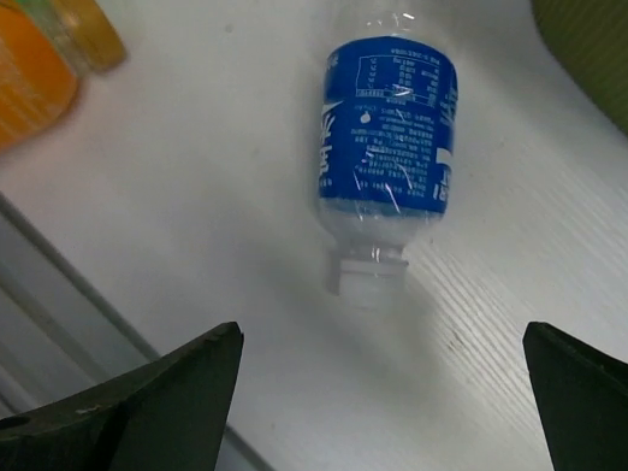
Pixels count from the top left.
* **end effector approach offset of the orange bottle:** 13.8 cm
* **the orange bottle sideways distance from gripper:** Left by 14.4 cm
